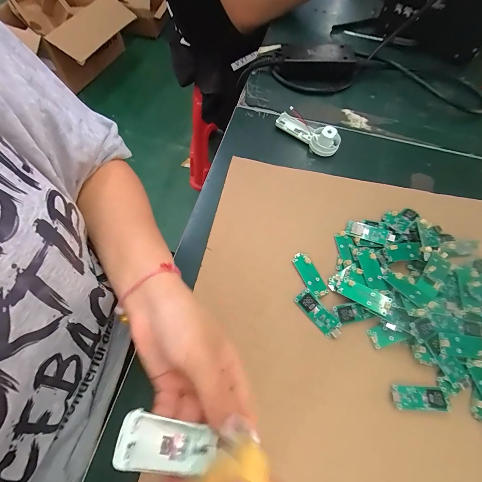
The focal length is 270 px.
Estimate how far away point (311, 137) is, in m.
0.36
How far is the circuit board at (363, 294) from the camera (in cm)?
26.4
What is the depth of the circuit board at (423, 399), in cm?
23.4
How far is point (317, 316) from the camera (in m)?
0.26
